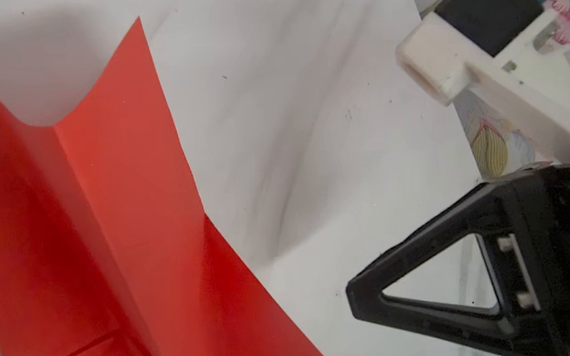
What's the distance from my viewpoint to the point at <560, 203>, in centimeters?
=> The depth is 19.4 cm.
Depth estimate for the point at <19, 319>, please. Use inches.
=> Its depth is about 5.7 in.
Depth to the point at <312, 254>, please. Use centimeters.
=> About 29.8 cm.
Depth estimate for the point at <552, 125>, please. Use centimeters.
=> 19.4 cm or so.
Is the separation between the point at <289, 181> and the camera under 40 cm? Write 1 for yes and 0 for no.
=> 1
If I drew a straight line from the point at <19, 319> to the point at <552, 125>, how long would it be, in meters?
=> Straight line: 0.210 m.
